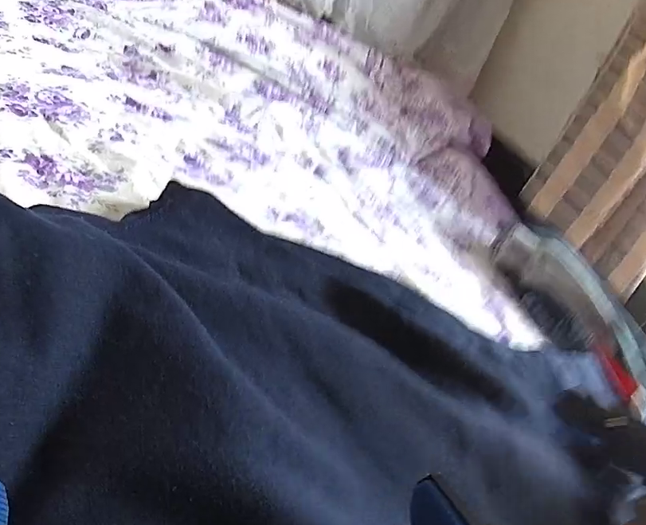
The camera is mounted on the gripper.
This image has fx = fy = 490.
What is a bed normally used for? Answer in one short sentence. It is normally used for sleeping or resting on.
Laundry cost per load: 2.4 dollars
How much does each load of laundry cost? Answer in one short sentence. Each load of laundry costs 2.4 dollars.
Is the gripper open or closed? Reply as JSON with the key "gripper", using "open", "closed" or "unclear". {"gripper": "unclear"}
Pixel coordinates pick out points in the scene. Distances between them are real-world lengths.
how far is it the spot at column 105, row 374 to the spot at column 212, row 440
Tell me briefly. approx 0.033m
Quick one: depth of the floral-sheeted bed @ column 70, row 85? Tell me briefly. Estimated at 0.315m.
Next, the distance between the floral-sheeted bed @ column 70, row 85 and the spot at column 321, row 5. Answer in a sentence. They're about 0.552m apart.
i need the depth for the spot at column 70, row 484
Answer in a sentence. It's 0.091m away.
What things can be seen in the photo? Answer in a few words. Dark cloth, floral bedding, striped fabric, blurry clutter
